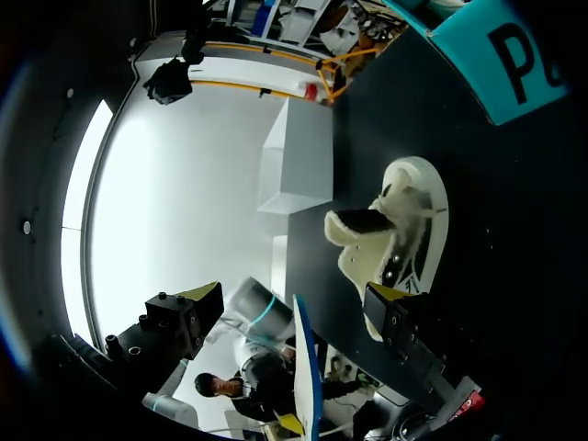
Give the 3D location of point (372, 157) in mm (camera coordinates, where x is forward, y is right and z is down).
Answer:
(349, 152, -120)

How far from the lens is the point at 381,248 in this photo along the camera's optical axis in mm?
259

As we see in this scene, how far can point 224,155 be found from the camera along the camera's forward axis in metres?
1.560

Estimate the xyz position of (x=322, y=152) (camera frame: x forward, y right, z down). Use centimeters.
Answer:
(49.4, 7.3, -17.6)

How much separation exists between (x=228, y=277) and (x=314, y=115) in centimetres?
139.1

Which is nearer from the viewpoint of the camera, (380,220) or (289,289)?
(380,220)

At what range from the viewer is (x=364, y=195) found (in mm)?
370

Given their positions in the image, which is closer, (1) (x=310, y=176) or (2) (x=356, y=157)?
(2) (x=356, y=157)

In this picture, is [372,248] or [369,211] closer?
[369,211]

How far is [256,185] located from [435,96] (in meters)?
1.543

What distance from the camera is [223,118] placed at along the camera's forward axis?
1.584m

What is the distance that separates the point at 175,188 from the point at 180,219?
26.3cm

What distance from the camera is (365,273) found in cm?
25.2

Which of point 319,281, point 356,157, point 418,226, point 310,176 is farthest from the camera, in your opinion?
point 319,281

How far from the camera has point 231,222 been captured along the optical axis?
1.534m

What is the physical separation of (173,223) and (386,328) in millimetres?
1659

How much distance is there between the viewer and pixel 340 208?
0.453 meters

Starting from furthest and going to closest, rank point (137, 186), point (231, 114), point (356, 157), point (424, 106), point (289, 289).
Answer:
point (231, 114) → point (137, 186) → point (289, 289) → point (356, 157) → point (424, 106)

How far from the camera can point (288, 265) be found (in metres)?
0.791

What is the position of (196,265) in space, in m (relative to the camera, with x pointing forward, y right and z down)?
(1.401, -0.806, 0.379)

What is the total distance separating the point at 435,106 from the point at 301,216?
0.550 metres

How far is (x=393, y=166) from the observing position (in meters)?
0.227

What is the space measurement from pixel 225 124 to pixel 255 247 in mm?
1167
